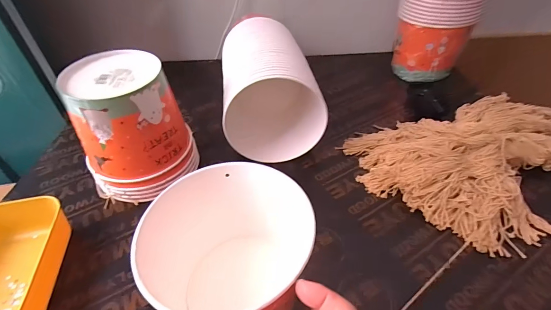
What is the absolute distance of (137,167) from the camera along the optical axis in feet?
1.394

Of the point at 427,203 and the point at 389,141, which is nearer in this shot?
the point at 427,203

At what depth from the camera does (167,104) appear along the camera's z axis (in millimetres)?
433

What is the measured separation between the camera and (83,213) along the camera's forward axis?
46.1 centimetres

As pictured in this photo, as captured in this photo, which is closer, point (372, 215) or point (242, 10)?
point (372, 215)

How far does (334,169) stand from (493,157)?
238mm

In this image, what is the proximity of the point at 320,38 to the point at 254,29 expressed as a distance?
312mm

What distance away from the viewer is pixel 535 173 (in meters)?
0.492

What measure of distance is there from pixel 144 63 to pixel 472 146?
50.9 cm

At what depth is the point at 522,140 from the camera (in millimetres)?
464

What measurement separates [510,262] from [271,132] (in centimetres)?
36.5

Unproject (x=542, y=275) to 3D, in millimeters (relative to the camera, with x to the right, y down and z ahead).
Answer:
(326, 147, 362)

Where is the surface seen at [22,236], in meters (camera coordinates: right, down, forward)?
(-0.360, 0.116, 0.422)

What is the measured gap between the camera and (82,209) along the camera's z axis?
466mm

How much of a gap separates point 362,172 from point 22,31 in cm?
67.2

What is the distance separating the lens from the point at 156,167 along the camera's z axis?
44.2cm

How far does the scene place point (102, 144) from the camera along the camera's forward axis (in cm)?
39.7

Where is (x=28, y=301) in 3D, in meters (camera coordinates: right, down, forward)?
(-0.261, 0.155, 0.314)

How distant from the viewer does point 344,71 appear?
0.761 m

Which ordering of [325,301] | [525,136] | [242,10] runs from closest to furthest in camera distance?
[325,301] → [525,136] → [242,10]

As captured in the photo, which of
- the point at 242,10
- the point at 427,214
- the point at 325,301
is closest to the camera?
the point at 325,301

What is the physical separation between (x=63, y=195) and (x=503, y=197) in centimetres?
67.0
